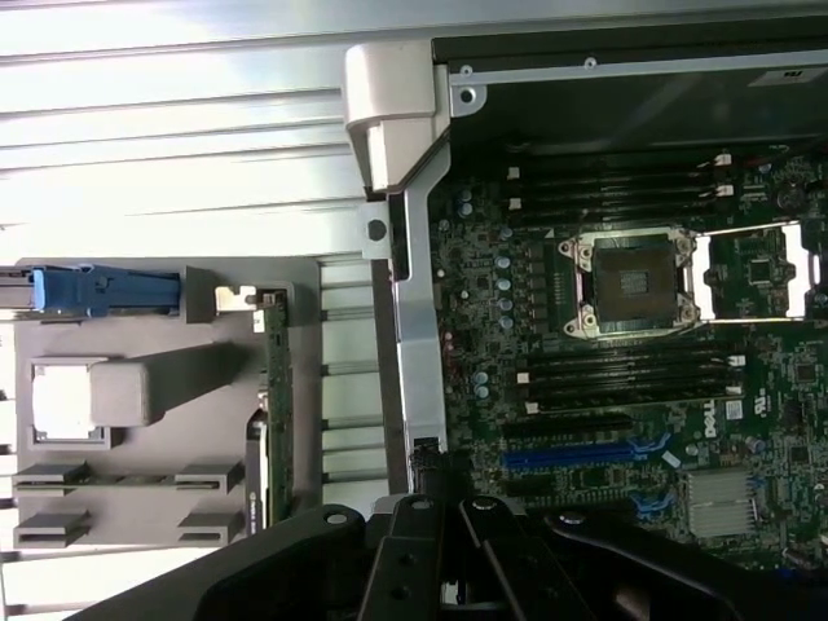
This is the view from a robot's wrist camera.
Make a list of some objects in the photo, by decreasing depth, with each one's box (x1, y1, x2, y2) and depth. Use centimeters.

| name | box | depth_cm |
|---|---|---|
| silver metal heatsink | [688, 470, 754, 538] | 35.5 |
| blue plastic part | [502, 433, 671, 471] | 35.4 |
| green circuit board | [430, 145, 828, 569] | 35.3 |
| square CPU chip | [593, 238, 679, 323] | 35.1 |
| blue plastic part | [630, 492, 675, 519] | 35.1 |
| blue plastic part | [31, 265, 181, 317] | 22.8 |

